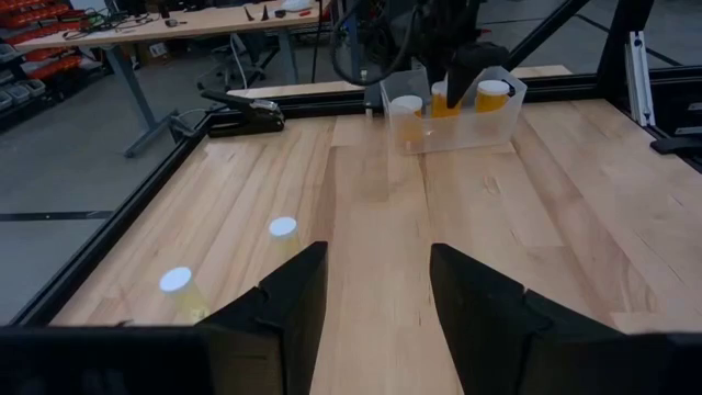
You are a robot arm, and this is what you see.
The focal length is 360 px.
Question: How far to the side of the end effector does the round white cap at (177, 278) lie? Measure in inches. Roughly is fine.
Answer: 6 in to the left

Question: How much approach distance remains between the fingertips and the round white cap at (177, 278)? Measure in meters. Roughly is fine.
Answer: 0.16 m

